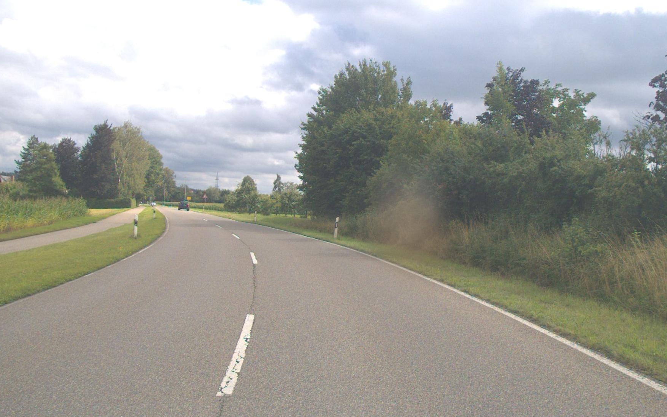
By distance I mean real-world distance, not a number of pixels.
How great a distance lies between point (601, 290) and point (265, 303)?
235 inches

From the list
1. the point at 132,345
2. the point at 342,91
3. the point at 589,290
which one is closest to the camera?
the point at 132,345

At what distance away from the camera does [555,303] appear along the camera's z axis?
10855 mm

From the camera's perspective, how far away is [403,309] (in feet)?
30.9

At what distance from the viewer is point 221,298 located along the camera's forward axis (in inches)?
421

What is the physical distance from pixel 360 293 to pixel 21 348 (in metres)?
5.92

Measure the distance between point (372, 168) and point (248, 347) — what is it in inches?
1137

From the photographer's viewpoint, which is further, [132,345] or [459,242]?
[459,242]

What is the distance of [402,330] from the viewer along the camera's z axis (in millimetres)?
7918

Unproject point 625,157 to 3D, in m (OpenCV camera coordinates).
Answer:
(6.09, -1.01, 12.79)

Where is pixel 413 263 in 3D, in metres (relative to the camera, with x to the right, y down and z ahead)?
(2.14, 1.40, 16.45)

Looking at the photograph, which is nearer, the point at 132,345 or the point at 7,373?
the point at 7,373

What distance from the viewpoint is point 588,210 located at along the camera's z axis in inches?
587

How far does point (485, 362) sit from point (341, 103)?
38523 millimetres

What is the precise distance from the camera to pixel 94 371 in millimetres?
6006

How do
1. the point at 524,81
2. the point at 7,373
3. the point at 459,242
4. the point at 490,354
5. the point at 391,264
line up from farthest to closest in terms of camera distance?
the point at 524,81
the point at 459,242
the point at 391,264
the point at 490,354
the point at 7,373

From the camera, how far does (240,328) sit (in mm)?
8082

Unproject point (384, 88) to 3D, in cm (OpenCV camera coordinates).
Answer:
(364, -827, 4433)

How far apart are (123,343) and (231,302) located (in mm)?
3213

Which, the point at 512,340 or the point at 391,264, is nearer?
the point at 512,340

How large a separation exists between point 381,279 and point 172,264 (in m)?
6.35

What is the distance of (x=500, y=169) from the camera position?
17912 mm

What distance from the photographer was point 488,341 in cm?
721
